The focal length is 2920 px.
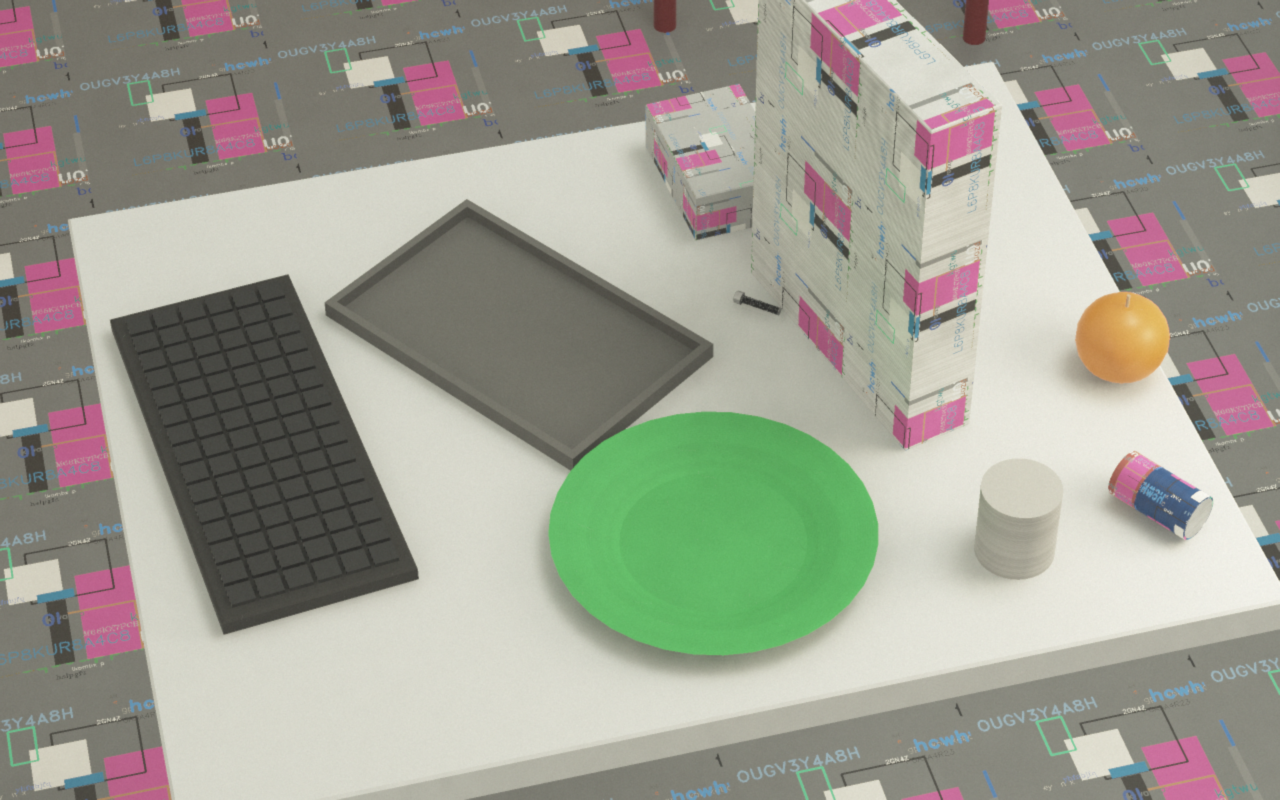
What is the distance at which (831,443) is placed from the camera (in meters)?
1.970

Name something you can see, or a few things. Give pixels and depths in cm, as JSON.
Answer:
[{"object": "plate", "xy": [713, 533], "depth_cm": 190.7}, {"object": "keyboard", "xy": [261, 454], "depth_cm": 194.3}]

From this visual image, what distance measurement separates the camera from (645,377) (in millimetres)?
2012

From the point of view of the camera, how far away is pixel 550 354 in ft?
6.656

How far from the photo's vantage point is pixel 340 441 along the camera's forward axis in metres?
1.951

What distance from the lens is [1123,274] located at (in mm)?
3276

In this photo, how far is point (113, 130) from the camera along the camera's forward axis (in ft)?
11.377

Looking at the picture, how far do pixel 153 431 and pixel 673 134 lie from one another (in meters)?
0.447

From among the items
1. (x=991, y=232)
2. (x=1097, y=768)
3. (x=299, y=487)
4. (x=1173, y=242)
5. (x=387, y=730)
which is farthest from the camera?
(x=1173, y=242)

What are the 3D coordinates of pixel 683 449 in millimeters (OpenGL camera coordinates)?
(29, -33, -1952)

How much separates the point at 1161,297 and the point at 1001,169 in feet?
3.692

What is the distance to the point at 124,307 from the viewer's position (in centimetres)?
207.0

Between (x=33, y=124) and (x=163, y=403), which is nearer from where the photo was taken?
(x=163, y=403)

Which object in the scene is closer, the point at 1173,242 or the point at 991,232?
the point at 991,232

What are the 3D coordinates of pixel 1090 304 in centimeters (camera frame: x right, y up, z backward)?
(30.8, 6.5, -199.6)

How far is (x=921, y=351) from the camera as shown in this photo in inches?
74.89

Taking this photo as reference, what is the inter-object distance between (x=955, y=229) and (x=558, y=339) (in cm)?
33.1

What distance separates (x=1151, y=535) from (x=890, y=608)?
0.185m
